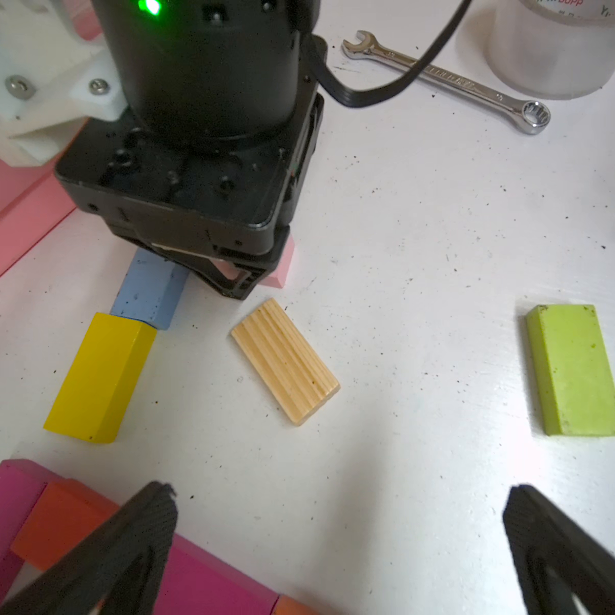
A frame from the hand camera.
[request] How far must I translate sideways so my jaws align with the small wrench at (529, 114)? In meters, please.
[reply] To be in line with the small wrench at (529, 114), the fingertips should slide 0.129 m right.
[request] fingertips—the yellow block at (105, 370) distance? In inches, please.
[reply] The Euclidean distance from the gripper fingertips to the yellow block at (105, 370) is 5.9 in.
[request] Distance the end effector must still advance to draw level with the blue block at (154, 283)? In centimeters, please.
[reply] In the gripper's forward direction, the gap from the tips to the blue block at (154, 283) measures 11.8 cm.
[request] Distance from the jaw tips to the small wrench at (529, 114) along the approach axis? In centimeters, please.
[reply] Only counting the approach direction, the small wrench at (529, 114) is forward of the fingertip plane by 20.3 cm.
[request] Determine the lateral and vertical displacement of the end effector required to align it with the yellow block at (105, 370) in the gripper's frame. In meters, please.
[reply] The in-plane displacement from the gripper axis to the yellow block at (105, 370) amounts to 0.124 m left and 0.022 m down.
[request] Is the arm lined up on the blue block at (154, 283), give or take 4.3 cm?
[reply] no
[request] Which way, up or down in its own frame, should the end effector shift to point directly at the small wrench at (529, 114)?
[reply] To aim directly at the small wrench at (529, 114), the end effector must shift, in its own frame, up.
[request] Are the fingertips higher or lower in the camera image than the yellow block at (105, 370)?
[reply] In the camera image, the fingertips appear lower than the yellow block at (105, 370).
